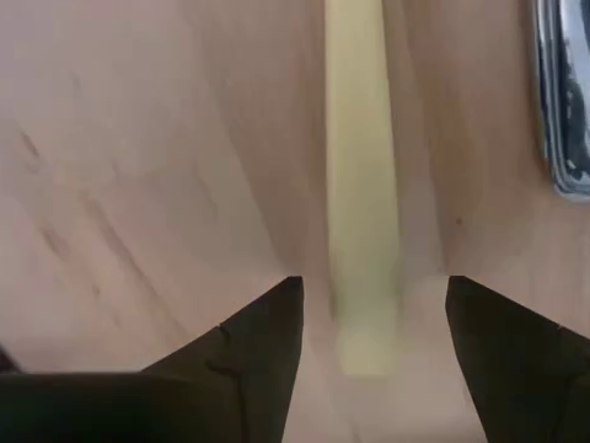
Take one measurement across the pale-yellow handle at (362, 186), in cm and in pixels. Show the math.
True size ≈ 1.6 cm
Endpoints: (327, 189), (394, 185)
Size in pixels = sqrt((394 - 327)^2 + (189 - 185)^2) = 67 px
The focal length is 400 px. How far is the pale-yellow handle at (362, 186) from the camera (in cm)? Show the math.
Depth = focal length * true size / size in pixels = 400 * 1.6 / 67 = 9.6 cm
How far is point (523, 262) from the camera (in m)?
0.106
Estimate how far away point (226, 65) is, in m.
0.088
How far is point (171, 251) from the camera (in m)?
0.110
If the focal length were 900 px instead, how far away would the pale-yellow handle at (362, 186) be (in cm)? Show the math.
Depth = focal length * true size / size in pixels = 900 * 1.6 / 67 = 21.5 cm
